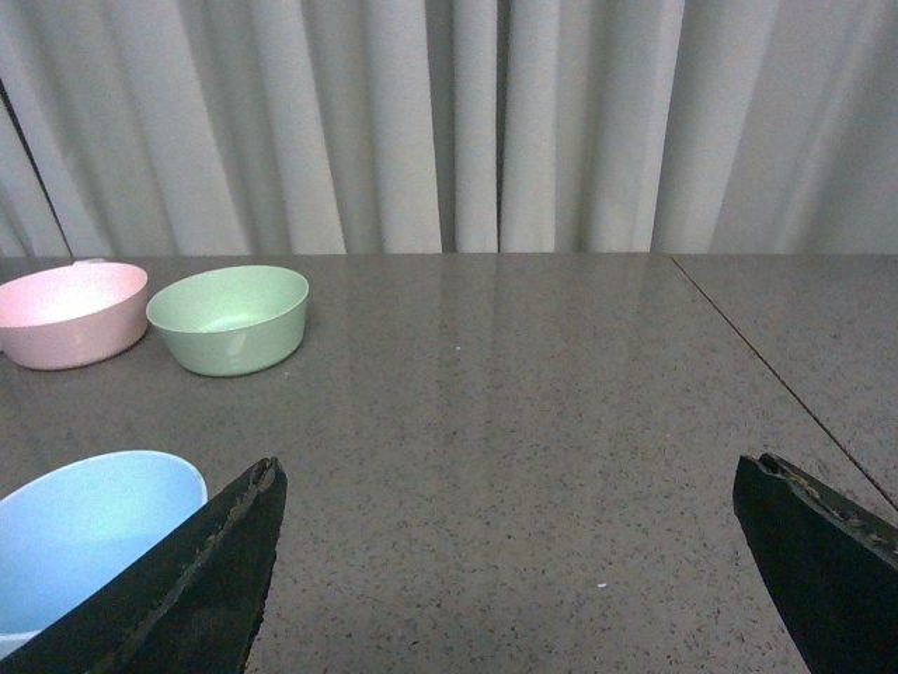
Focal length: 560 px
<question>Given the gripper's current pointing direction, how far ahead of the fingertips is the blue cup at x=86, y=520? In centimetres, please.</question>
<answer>Approximately 7.4 centimetres.</answer>
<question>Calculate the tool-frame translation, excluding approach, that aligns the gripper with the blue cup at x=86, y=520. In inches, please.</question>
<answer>Left by 5.8 inches; down by 3.8 inches.</answer>
